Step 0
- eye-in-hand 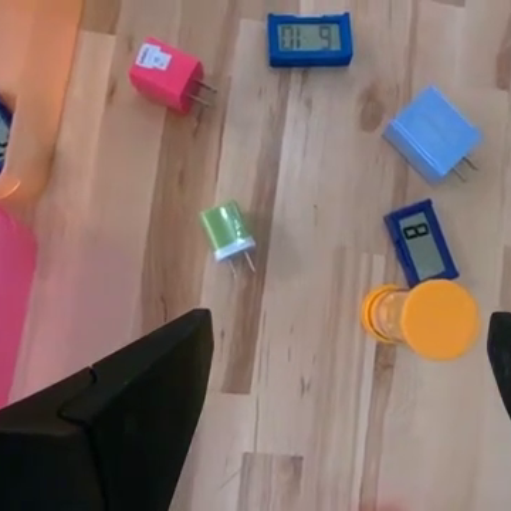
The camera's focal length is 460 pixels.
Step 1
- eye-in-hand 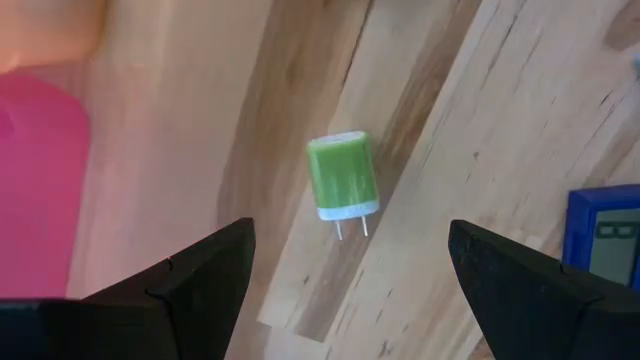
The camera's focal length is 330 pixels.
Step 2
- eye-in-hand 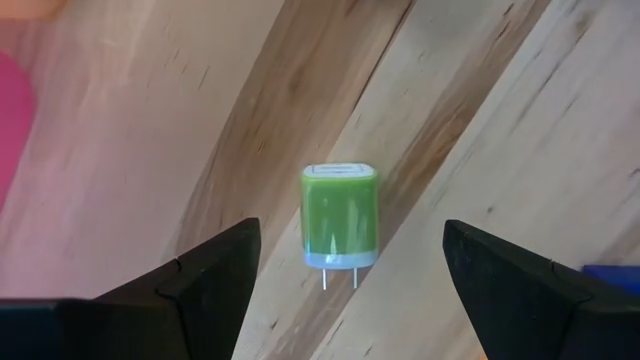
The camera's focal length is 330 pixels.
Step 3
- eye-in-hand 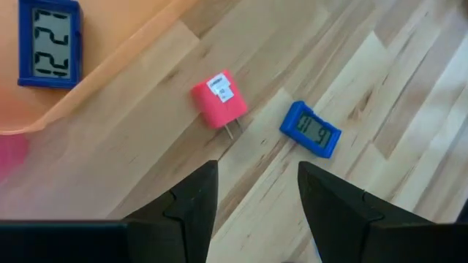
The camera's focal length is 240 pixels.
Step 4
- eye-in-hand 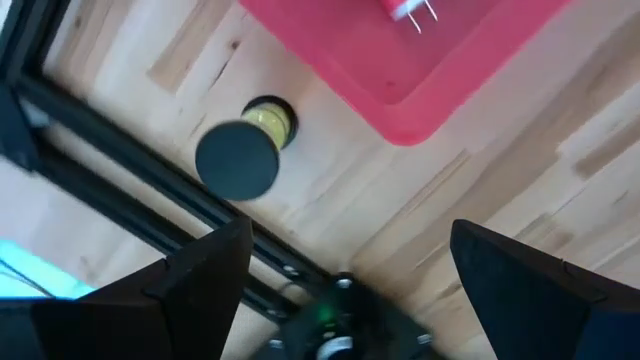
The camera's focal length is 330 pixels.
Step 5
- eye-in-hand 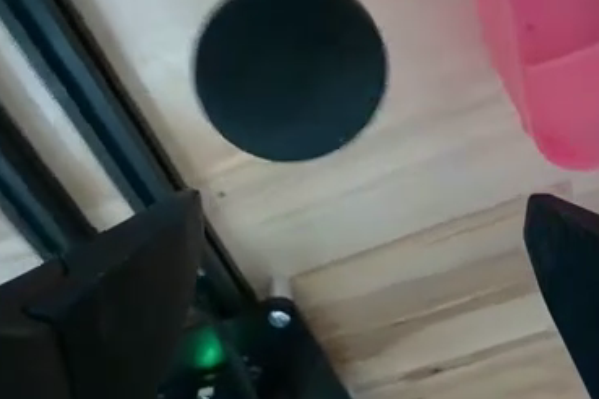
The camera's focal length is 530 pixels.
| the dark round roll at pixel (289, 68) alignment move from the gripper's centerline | 0.6 inches to the left and 1.1 inches up. |
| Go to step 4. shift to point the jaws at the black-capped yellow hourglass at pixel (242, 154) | 2.1 inches to the left and 0.4 inches up. |
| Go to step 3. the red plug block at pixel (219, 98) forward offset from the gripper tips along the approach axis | 3.5 inches. |
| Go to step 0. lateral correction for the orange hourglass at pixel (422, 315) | Right. |
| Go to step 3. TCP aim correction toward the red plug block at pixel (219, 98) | 0.9 inches to the left and 0.7 inches up. |
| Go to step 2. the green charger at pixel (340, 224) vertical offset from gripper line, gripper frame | 0.1 inches up. |
